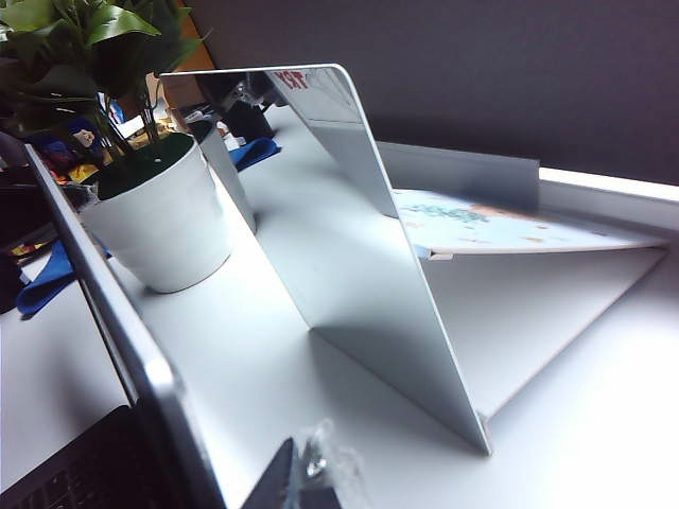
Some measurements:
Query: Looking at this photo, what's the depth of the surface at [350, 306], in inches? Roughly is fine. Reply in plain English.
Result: The surface at [350, 306] is at a depth of 12 in.
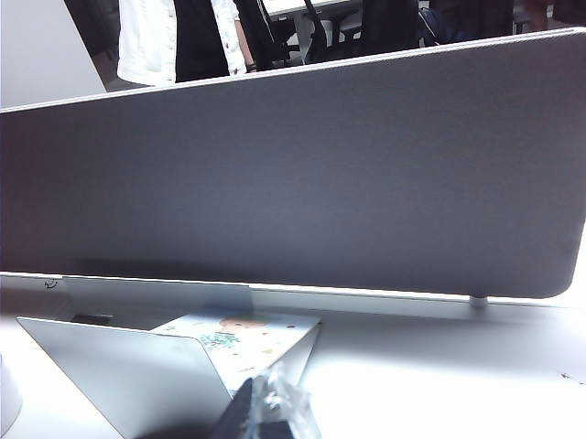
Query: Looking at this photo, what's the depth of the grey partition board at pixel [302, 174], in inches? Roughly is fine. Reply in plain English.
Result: The grey partition board at pixel [302, 174] is at a depth of 21 in.
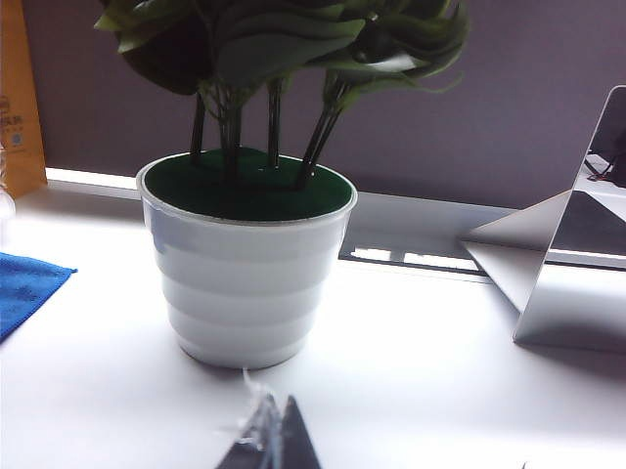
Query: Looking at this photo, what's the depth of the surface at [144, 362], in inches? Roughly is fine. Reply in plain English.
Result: The surface at [144, 362] is at a depth of 13 in.
